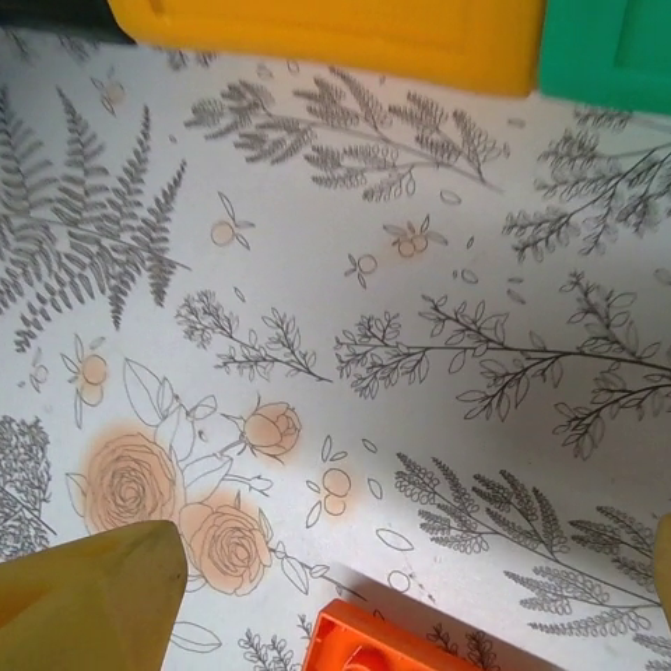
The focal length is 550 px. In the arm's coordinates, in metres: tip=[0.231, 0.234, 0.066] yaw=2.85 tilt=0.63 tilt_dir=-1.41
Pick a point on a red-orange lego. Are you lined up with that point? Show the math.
Red-orange lego: at (350, 642)
Spot straight below the gripper: (480, 491)
Gap right in the picture ≈ -0.035 m
Gap up in the picture ≈ -0.040 m
Picture right, in the arm's axes = (cos(yaw), sin(yaw)) = (cos(2.85), sin(2.85)) = (-0.958, 0.287)
Picture up, in the arm's axes = (-sin(yaw), cos(yaw)) = (-0.287, -0.958)
Move = gap right × picture right + gap up × picture up = -0.035 × (-0.958, 0.287) + (-0.040) × (-0.287, -0.958) = (0.045, 0.028) m
New position = tip + move = (0.231, 0.234) + (0.045, 0.028) = (0.276, 0.262) m
Length of the move = √(0.045² + 0.028²) = 0.053 m
Lined up (within 0.02 m)? 0.053 ≥ 0.02, so no
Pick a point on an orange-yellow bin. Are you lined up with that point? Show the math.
Orange-yellow bin: at (478, 45)
Spot straight below the gripper: (480, 491)
Gap right in the picture ≈ 0.010 m
Gap up in the picture ≈ 0.101 m
Picture right, in the arm's axes = (cos(yaw), sin(yaw)) = (cos(2.85), sin(2.85)) = (-0.958, 0.287)
Picture up, in the arm's axes = (-sin(yaw), cos(yaw)) = (-0.287, -0.958)
Move = gap right × picture right + gap up × picture up = 0.010 × (-0.958, 0.287) + 0.101 × (-0.287, -0.958) = (-0.039, -0.094) m
New position = tip + move = (0.231, 0.234) + (-0.039, -0.094) = (0.192, 0.140) m
Length of the move = √((-0.039)² + (-0.094)²) = 0.102 m
Lined up (within 0.02 m)? 0.102 ≥ 0.02, so no
